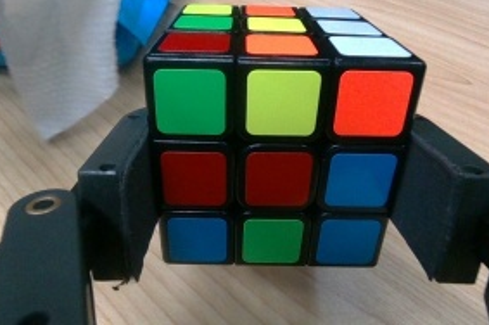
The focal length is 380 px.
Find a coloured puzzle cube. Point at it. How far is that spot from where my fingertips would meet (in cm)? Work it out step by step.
Where the fingertips would meet: at (262, 146), depth ≈ 11.2 cm
Coloured puzzle cube: at (285, 85), depth ≈ 6.8 cm
Forward = object depth - fingertip depth = 6.8 - 11.2 = -4.4 cm
Right of the fingertips ≈ 0.1 cm
Down from the fingertips ≈ -1.4 cm
Distance = sqrt(forward^2 + right^2 + down^2) = sqrt((-4.4)^2 + 0.1^2 + (-1.4)^2) = 4.6 cm
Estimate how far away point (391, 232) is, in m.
0.156
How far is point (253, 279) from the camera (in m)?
0.143
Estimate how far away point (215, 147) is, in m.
0.074
